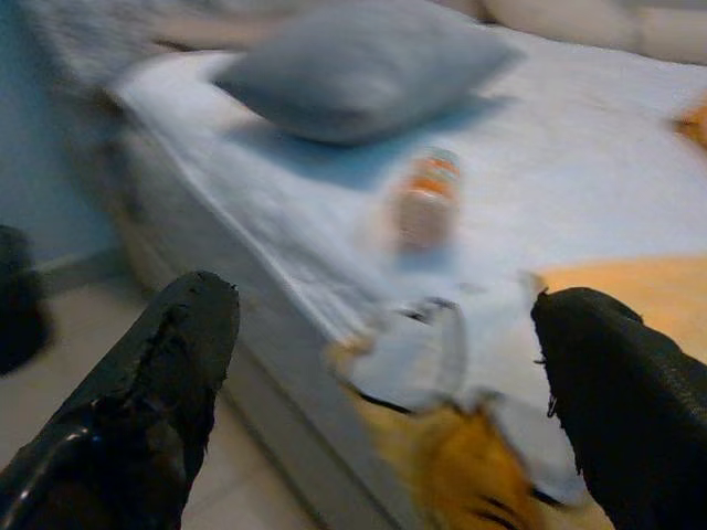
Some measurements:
The depth of point (181, 116) is 27 inches.
Point (238, 207) is at a depth of 21 inches.
Relative to the camera, point (383, 290) sits at a depth of 15 inches.
Seen from the camera, point (295, 69) lies at a depth of 18 inches.
The distance from the camera to point (44, 120) is 36 inches.
The z-distance from the camera to point (323, 314) is 17 inches.
In camera coordinates, point (700, 210) has a depth of 17 inches.
Point (323, 314) and point (700, 210) are 15 inches apart.
